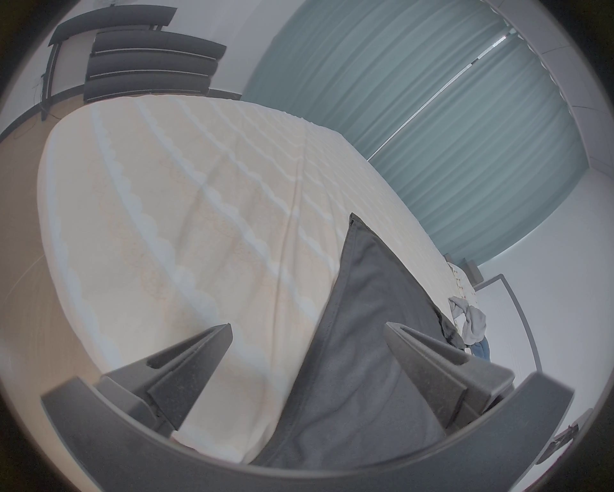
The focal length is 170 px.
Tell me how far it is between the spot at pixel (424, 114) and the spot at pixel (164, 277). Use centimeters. 178.8 centimeters
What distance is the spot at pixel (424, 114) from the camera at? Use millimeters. 963 millimeters
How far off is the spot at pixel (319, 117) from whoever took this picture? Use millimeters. 1343 millimeters
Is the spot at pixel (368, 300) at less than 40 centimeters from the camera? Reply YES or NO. YES
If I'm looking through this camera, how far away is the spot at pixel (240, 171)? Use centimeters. 20.8 centimeters
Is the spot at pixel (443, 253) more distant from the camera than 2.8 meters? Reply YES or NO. NO
